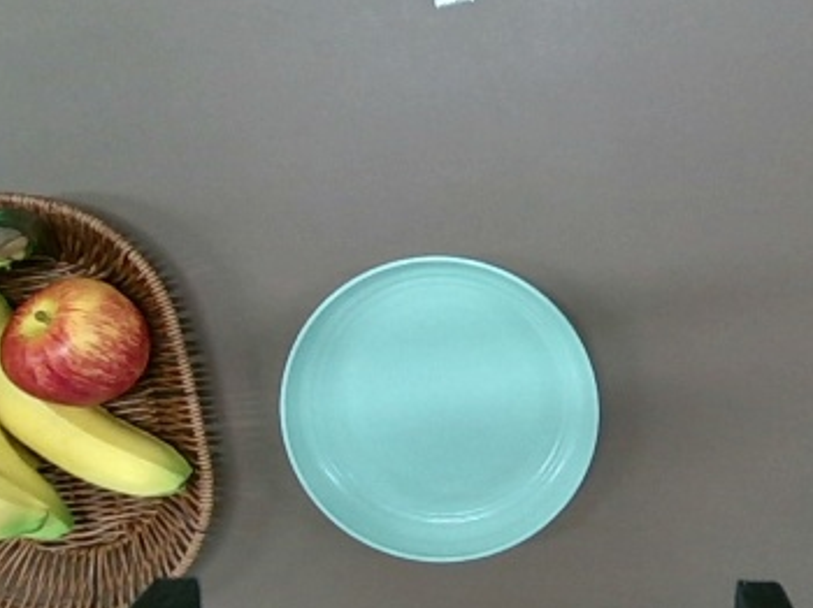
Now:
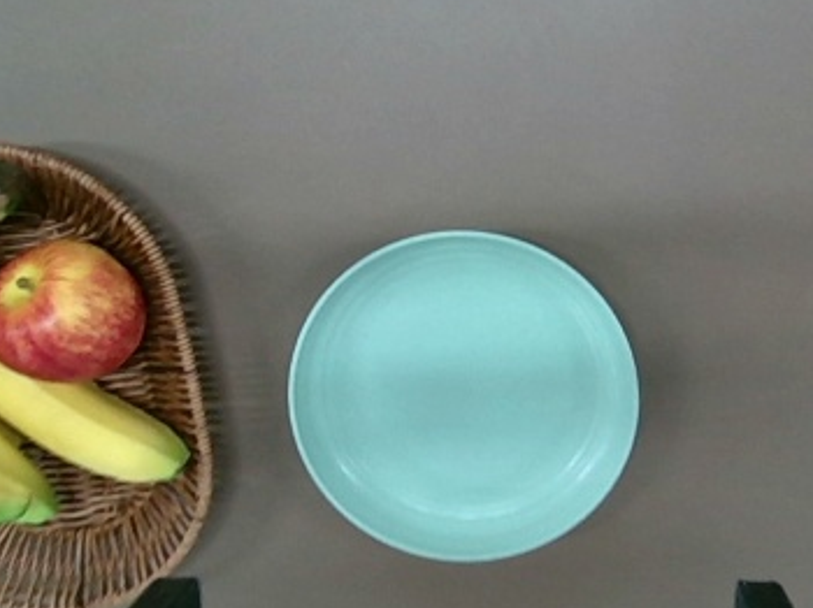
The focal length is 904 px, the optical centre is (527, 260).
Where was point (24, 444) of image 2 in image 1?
[42, 467]
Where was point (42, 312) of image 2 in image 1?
[58, 340]
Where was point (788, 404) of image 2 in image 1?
[738, 407]
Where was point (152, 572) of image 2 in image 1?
[157, 581]
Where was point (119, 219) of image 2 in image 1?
[125, 257]
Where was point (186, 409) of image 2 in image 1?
[188, 428]
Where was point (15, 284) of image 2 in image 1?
[33, 317]
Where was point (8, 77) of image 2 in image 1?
[25, 136]
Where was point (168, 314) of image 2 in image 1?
[170, 341]
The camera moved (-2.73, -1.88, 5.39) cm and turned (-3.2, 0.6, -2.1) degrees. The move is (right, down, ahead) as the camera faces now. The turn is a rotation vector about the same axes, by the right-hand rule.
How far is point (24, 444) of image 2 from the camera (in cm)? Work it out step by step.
Same point in image 1: (42, 467)
Lens distortion: small
With the camera's turn undone = (42, 467) rotated by (3.2, -0.6, 2.1) degrees = (29, 398)
Shift in y = 398 − 444 = -46 px
Pixels from centre = 398 − 260 = 138 px
Depth = (focal length × move down − pixels from centre × move ahead) ÷ shift = (904 × (-1.88) − 138 × 5.39) ÷ (-46) = (-1699.52 − 743.82) ÷ (-46) = -2443.34 ÷ (-46) = 53.1 cm
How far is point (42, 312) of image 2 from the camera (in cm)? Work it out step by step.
Same point in image 1: (58, 340)
Lens distortion: small
With the camera's turn undone = (58, 340) rotated by (3.2, -0.6, 2.1) degrees = (46, 272)
Shift in y = 272 − 312 = -40 px
Pixels from centre = 272 − 260 = 12 px
Depth = (focal length × move down − pixels from centre × move ahead) ÷ shift = (904 × (-1.88) − 12 × 5.39) ÷ (-40) = (-1699.52 − 64.68) ÷ (-40) = -1764.2 ÷ (-40) = 44.1 cm
